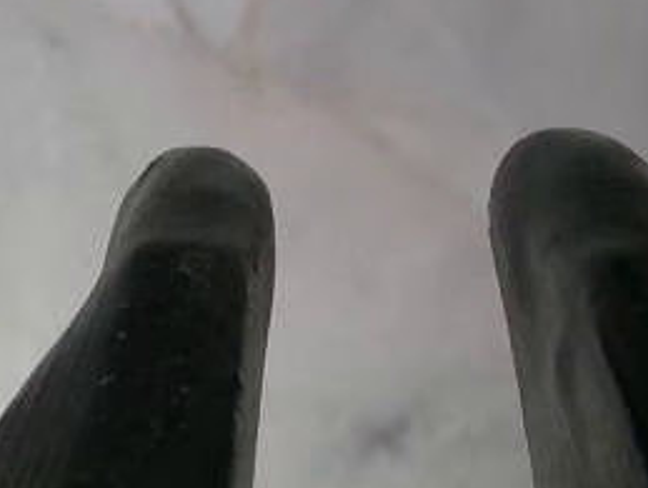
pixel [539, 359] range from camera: 3.3 inches
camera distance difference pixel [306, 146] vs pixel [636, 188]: 25.5 inches
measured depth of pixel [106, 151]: 29.2 inches
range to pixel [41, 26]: 30.0 inches
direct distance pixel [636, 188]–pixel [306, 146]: 25.7 inches
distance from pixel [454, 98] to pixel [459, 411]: 8.9 inches
